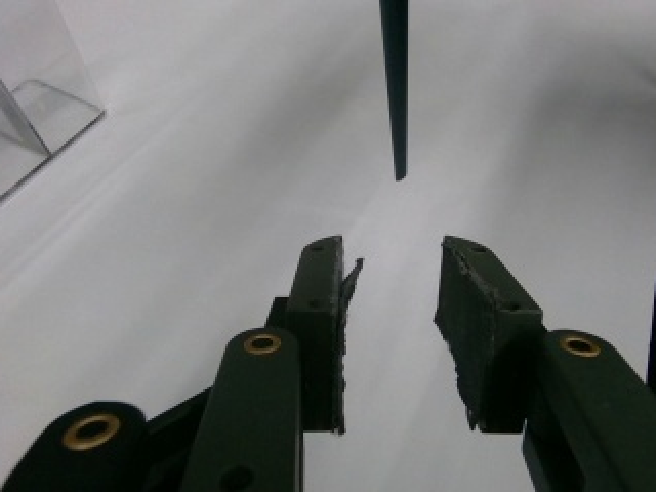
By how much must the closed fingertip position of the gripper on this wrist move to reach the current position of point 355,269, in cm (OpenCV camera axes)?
(-0.3, 0.4, 9.6)

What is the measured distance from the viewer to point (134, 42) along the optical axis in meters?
0.30

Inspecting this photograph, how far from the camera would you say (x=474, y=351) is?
3.22 inches

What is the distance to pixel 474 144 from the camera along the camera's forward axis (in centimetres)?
26.1

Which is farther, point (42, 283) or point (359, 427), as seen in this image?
point (42, 283)

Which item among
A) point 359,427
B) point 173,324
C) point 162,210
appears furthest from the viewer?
point 162,210

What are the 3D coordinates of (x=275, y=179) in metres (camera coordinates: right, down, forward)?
(-0.028, -0.036, 0.241)

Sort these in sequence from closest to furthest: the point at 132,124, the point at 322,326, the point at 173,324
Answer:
the point at 322,326 → the point at 173,324 → the point at 132,124

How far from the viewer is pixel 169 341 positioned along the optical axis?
192 mm

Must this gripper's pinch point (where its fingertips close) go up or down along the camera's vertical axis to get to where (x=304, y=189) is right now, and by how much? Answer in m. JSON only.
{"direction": "up", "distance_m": 0.037}

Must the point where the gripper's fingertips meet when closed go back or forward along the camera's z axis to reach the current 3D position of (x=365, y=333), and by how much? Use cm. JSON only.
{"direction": "forward", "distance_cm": 8.4}

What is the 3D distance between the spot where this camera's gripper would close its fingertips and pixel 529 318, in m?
0.04

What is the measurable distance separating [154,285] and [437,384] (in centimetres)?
13.2

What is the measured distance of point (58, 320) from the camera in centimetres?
19.5

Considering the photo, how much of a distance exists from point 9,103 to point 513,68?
0.970 feet

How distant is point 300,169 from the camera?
0.806 ft

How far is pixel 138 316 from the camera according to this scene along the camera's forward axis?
7.78 inches

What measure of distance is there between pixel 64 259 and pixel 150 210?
44 mm

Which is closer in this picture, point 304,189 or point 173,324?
point 173,324

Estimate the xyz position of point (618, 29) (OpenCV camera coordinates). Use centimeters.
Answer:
(23.1, -17.2, 33.8)

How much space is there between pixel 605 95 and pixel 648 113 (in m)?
0.03

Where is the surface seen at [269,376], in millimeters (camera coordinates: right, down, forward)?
(-8, 18, 64)

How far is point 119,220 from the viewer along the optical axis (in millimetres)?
224

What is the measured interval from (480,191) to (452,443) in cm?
13.3

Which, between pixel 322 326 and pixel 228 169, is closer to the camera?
pixel 322 326

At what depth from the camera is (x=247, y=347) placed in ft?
0.23

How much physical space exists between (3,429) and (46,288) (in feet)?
0.19
